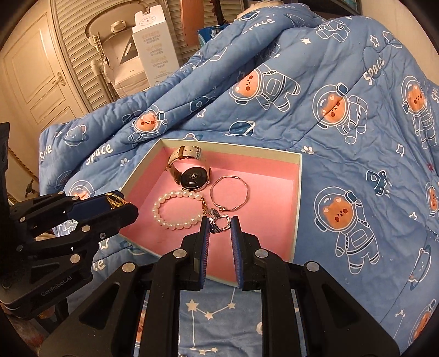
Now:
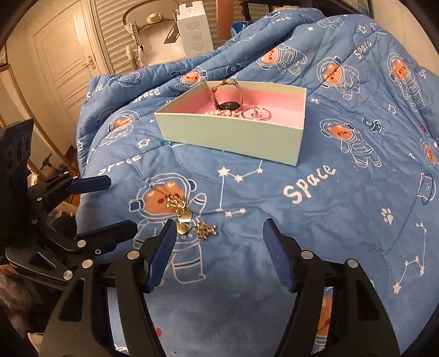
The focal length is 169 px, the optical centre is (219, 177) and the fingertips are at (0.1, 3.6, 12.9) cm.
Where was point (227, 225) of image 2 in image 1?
out of view
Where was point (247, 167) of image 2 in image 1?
[218, 300]
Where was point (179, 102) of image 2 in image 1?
[130, 185]
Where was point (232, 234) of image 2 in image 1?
out of view
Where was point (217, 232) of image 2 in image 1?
out of view
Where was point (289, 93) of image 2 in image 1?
[275, 161]
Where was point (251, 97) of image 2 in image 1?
[223, 162]
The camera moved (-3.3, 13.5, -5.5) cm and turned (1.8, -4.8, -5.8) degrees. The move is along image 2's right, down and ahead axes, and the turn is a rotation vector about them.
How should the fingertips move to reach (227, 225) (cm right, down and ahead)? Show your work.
Same point in image 1: out of view, so can't triangulate
Depth by eye ~ 14.0 cm
Right of the camera = (x - centre x) * depth / focal length = (227 - 219) * 14.0 / 169 = 0.7 cm
Down from the camera = (y - centre y) * depth / focal length = (225 - 177) * 14.0 / 169 = 4.0 cm
Offset = (right, down, depth) - fingertips = (0.7, 4.0, 14.0) - (0.1, 3.6, 12.9) = (0.6, 0.4, 1.1) cm
Between the fingers? maybe
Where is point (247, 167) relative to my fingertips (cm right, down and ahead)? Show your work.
Same point in image 1: (218, 300)
Lens distortion: too large to triangulate
Depth by eye ~ 18.3 cm
Right of the camera = (x - centre x) * depth / focal length = (247 - 219) * 18.3 / 169 = 3.0 cm
Down from the camera = (y - centre y) * depth / focal length = (167 - 177) * 18.3 / 169 = -1.1 cm
Offset = (right, down, depth) - fingertips = (3.0, -1.1, 18.3) - (0.1, 3.6, 12.9) = (2.9, -4.7, 5.4) cm
Between the fingers? no
